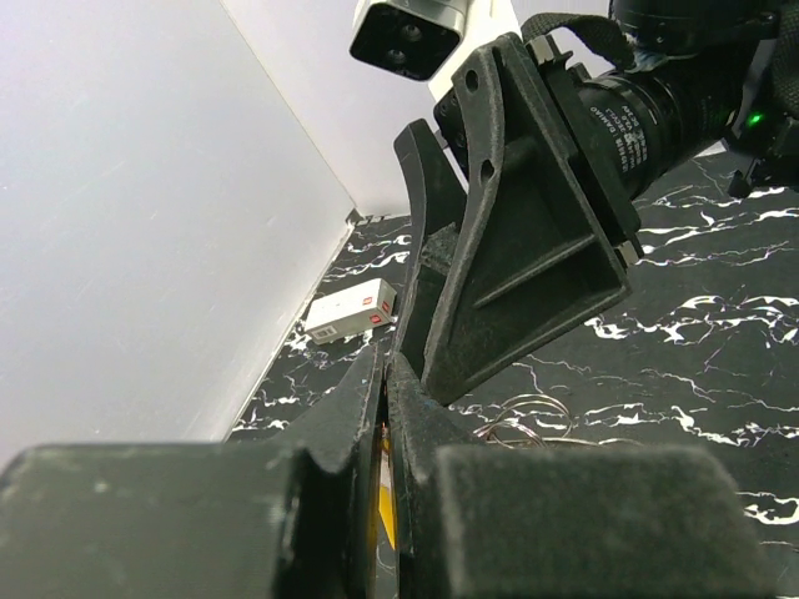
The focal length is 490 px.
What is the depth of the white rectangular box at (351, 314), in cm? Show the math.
Real size: about 6.0 cm
Edge pixels: (343, 290), (357, 332)
Size in the image = sqrt((357 - 343)^2 + (332 - 290)^2) = 44 px
Distance from the camera = focal length * real size / size in the image = 490 * 6.0 / 44 = 66.8 cm
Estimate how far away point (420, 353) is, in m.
0.194
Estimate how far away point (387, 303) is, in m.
0.618
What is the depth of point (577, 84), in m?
0.195
